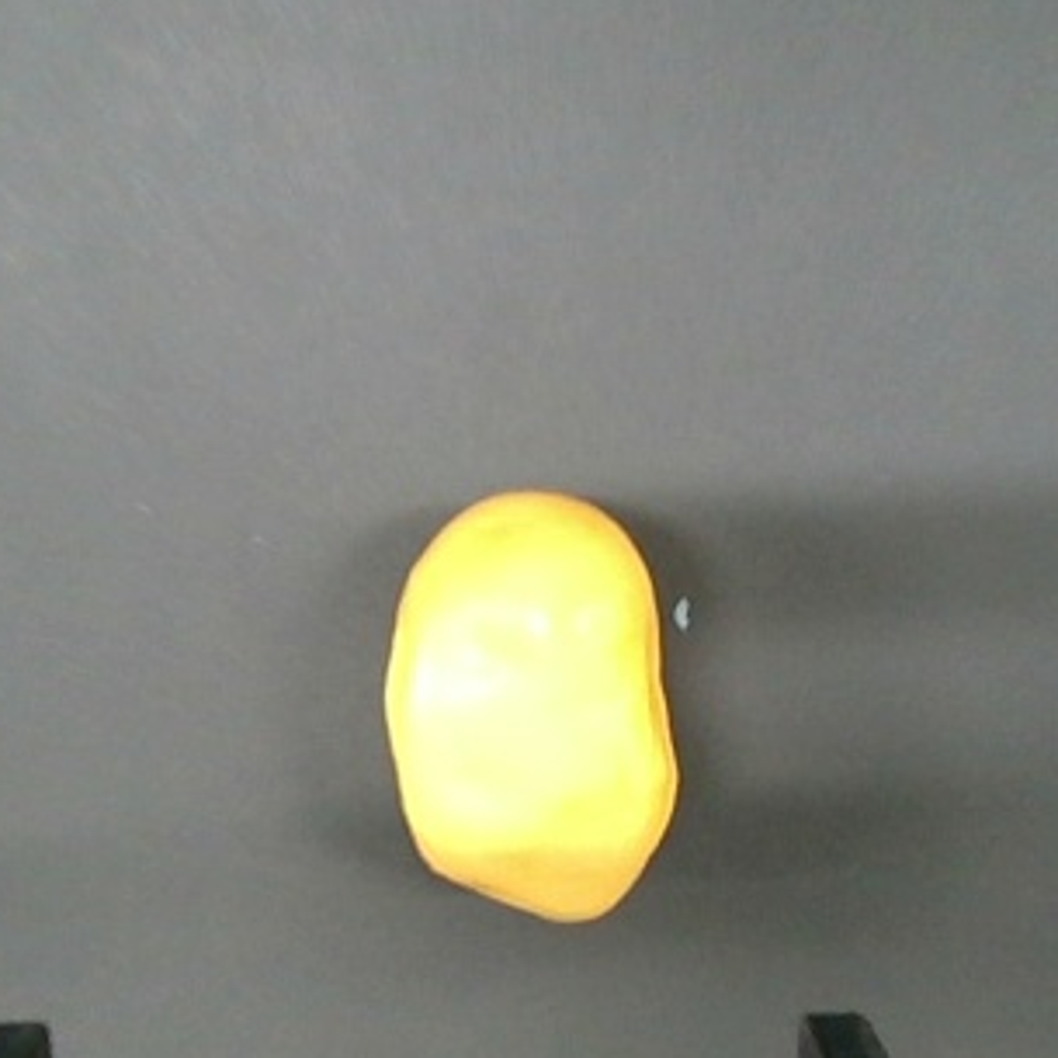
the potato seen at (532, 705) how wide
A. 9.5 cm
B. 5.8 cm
B
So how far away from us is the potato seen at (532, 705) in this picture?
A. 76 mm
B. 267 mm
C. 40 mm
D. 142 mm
B
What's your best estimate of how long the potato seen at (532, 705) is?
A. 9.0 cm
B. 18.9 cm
A
